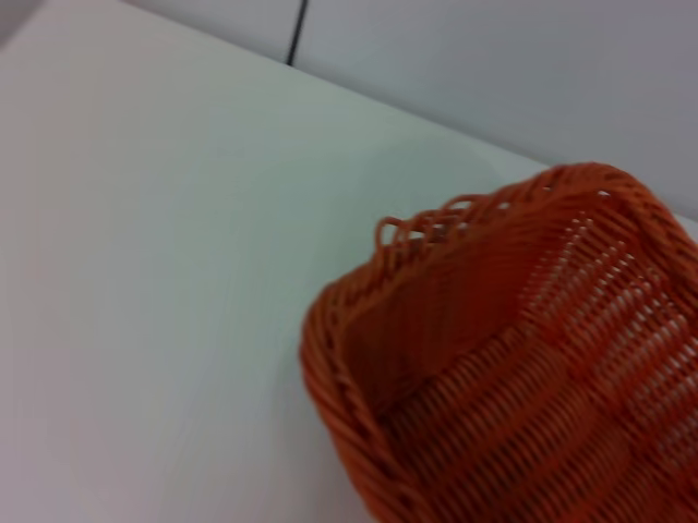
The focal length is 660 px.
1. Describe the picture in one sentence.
An empty orange-red woven basket sits on a plain white surface, partly cut off at the right and bottom edges of the view.
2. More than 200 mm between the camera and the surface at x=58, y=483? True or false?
True
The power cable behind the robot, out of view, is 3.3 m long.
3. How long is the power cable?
3.3 m long
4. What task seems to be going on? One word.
Unclear
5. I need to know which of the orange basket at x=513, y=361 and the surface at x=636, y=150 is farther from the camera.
The surface at x=636, y=150
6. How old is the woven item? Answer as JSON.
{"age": null, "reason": "can't tell from a photo"}
